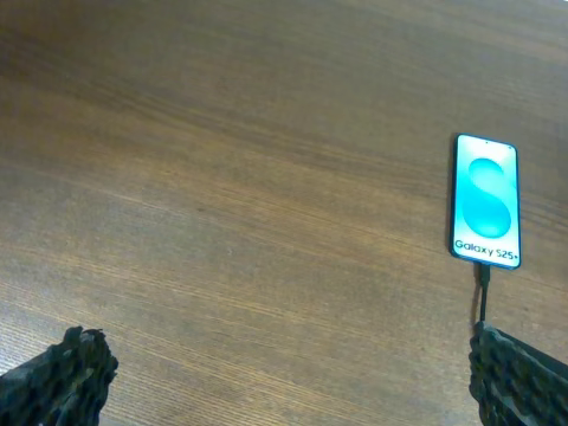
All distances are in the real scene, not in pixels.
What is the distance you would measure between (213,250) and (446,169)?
0.919ft

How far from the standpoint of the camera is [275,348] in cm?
35.2

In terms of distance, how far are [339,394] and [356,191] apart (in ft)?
0.675

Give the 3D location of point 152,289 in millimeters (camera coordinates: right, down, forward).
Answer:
(-124, 72, 363)

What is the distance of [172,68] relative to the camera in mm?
466

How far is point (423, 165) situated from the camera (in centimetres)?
44.2

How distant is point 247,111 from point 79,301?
0.867 feet

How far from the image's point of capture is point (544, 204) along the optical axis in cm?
43.5

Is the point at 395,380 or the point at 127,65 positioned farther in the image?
the point at 127,65

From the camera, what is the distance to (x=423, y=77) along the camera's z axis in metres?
0.494

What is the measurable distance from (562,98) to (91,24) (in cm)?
62.0

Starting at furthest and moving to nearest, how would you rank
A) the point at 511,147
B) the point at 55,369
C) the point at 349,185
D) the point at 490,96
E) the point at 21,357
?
the point at 490,96 > the point at 511,147 > the point at 349,185 > the point at 21,357 > the point at 55,369

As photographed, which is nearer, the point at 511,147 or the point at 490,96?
the point at 511,147

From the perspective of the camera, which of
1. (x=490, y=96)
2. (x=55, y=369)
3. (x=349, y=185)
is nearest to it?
(x=55, y=369)

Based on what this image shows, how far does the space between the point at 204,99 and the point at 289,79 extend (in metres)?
0.107

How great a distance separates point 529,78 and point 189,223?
48.6cm

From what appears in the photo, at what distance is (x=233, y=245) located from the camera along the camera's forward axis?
0.386m

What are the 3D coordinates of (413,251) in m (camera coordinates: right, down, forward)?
(0.136, 0.040, 0.400)

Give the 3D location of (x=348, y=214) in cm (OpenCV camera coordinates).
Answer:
(6.9, 0.2, 41.0)

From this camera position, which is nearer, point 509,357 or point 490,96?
point 509,357

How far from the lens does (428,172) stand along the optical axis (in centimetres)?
43.9

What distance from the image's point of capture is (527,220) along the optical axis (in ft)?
1.393

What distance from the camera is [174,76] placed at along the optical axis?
461 millimetres
